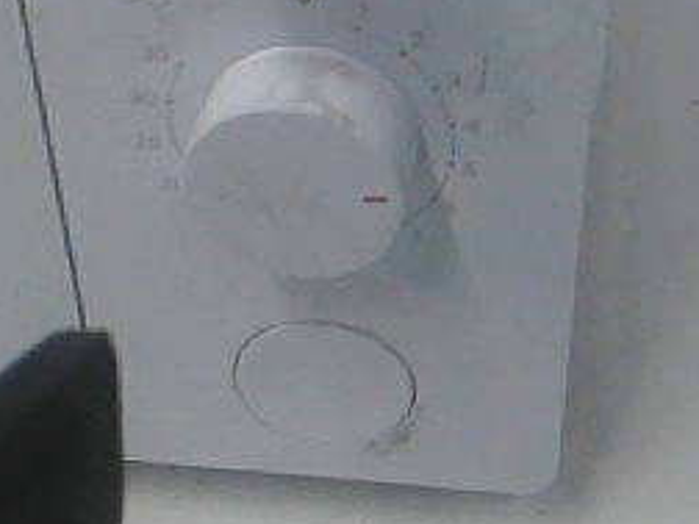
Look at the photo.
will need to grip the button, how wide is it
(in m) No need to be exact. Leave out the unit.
0.04
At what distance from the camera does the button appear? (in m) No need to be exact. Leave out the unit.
0.27
